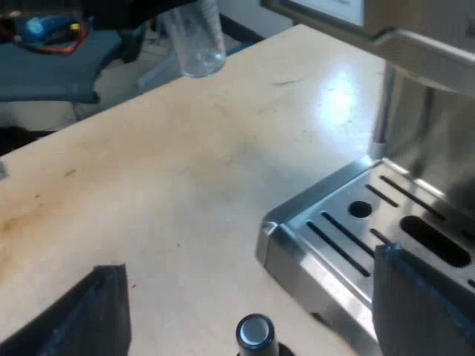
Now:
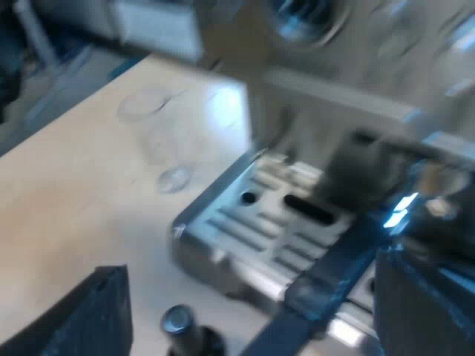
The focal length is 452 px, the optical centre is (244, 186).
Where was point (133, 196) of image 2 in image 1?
[227, 176]
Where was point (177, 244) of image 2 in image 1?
[267, 241]
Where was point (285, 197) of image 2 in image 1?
[407, 218]
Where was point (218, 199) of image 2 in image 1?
[324, 201]
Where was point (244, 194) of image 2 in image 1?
[357, 202]
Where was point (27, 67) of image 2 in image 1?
[148, 34]
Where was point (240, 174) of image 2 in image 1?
[355, 177]
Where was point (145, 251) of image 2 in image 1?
[229, 239]
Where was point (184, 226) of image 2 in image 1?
[279, 222]
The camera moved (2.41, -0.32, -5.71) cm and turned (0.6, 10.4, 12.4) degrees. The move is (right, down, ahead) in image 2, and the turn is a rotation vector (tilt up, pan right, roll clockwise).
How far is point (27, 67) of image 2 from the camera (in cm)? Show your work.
In image 1: (148, 34)
Lens distortion: small
Corrected for the turn = (148, 34) rotated by (-0.6, -10.4, -12.4) degrees = (26, 64)
Shift in y = 64 − 67 = -3 px, too small to triangulate
Estimated depth ≈ 251.5 cm
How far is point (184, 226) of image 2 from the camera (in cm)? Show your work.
In image 1: (279, 222)
Lens distortion: small
Corrected for the turn = (279, 222) rotated by (-0.6, -10.4, -12.4) degrees = (205, 227)
Shift in x = 205 − 184 = 21 px
Pixels from centre = 205 − 244 = -39 px
Depth = (focal length × move right − pixels from centre × move ahead) / shift = (452 × 2.41 − (-39) × (-5.71)) / 21 = (1089.32 − 222.69) / 21 = 866.63 / 21 = 41.3 cm
